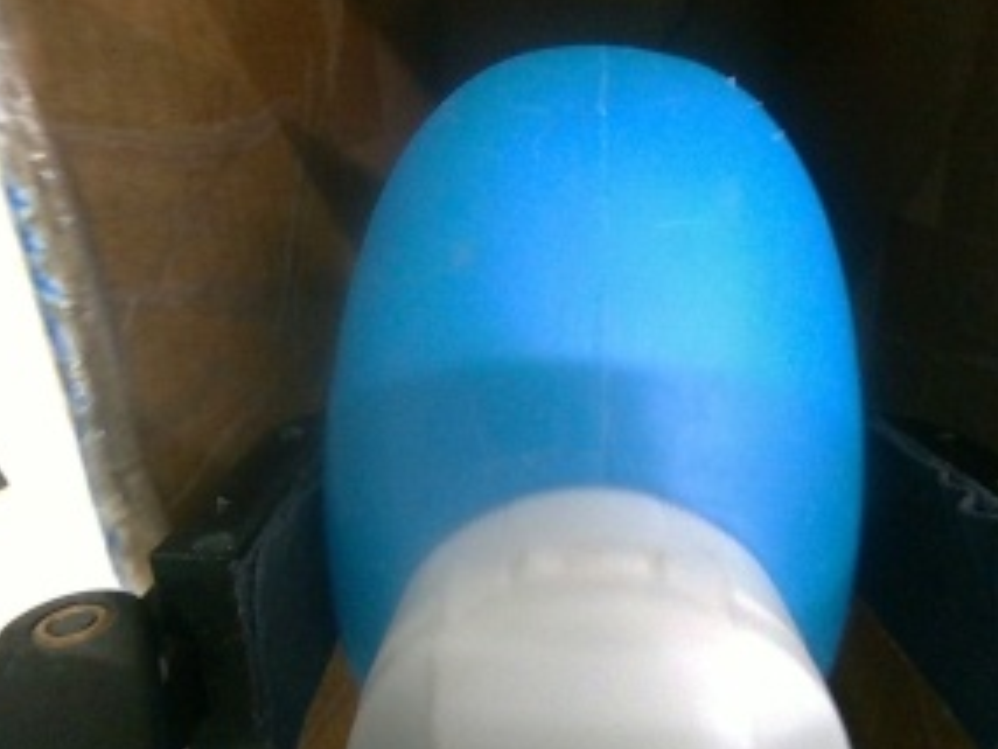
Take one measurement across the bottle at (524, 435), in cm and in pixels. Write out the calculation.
Physical span ≈ 4.6 cm
Edges: (327, 435), (859, 435)
Apparent span = 859 - 327 = 532 px
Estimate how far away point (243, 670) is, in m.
0.06
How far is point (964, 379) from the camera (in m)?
0.09
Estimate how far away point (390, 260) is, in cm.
6.3
